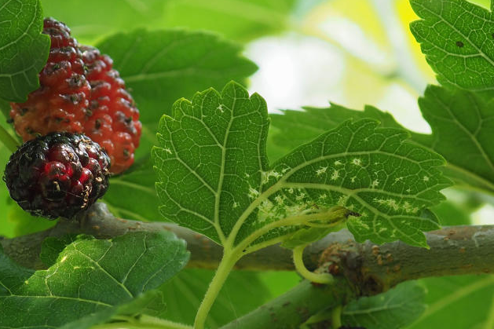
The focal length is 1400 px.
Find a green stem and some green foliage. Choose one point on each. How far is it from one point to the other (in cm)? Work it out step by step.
Green stem: pixel (214, 292), depth: about 19.2 cm
Green foliage: pixel (295, 181), depth: about 19.0 cm
Difference in the image plane: about 1.9 cm
Depth difference = 19.2 - 19.0 = 0.2 cm
Straight-line distance = sqrt(difference in the image plane^2 + depth difference^2) = sqrt(1.9^2 + 0.2^2) = 1.9 cm
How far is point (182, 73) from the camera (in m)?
0.24
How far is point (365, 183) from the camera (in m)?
0.19
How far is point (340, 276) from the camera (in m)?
0.20
